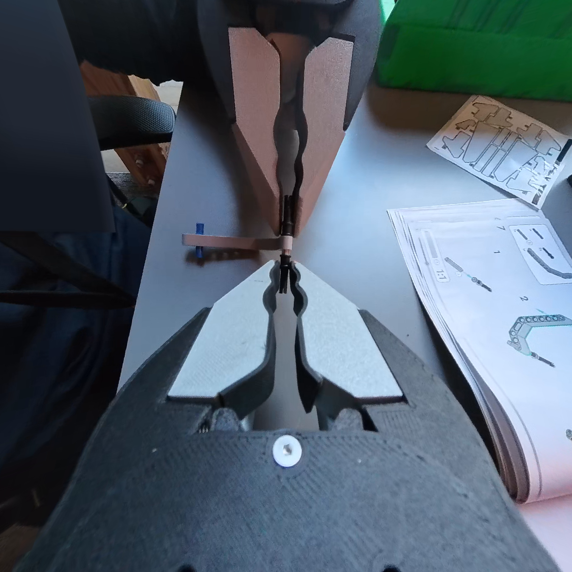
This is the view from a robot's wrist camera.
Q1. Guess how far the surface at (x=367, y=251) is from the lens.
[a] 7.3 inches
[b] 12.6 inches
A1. a

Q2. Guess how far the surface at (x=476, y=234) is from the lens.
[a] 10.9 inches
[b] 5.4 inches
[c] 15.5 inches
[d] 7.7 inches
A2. d

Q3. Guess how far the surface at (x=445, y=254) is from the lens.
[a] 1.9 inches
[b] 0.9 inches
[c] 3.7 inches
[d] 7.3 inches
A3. d

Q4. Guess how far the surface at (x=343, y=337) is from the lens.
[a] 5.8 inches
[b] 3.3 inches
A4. b

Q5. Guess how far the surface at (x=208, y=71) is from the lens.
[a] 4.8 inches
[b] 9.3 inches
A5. b

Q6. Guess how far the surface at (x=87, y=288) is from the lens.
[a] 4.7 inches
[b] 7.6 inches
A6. b

